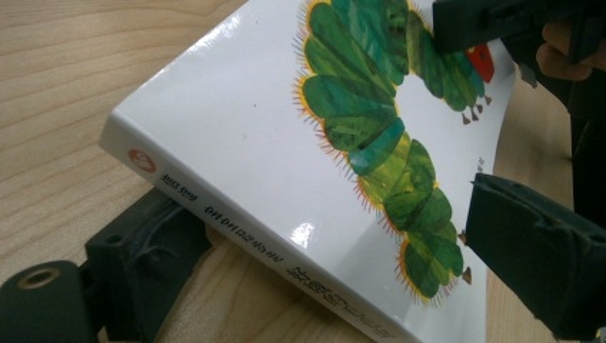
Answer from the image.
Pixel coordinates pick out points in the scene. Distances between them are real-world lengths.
distance point <472, 292> to point <555, 119>	318 mm
estimated depth of point <472, 50>	176 mm
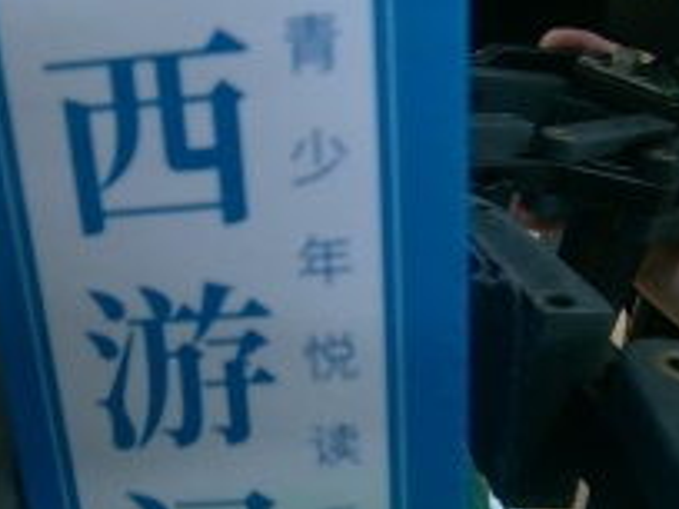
distance point <14, 194> to point <221, 344>	18 mm
estimated depth of point <567, 321>	77 mm
